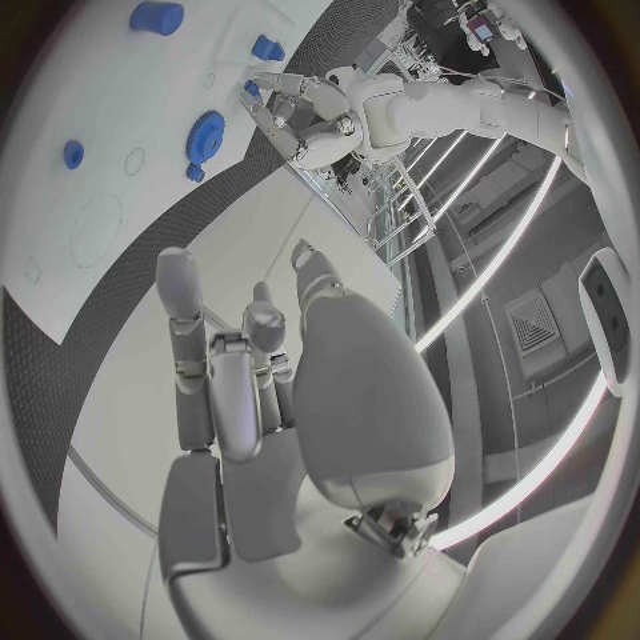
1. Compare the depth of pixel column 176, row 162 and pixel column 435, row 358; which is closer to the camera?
Pixel column 176, row 162 is in front.
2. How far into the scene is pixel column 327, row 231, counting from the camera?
I'd say 1.12 m.
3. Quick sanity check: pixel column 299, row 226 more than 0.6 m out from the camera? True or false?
true
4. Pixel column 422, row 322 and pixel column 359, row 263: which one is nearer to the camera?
Looks like pixel column 359, row 263.
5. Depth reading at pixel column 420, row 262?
Around 2.51 m.
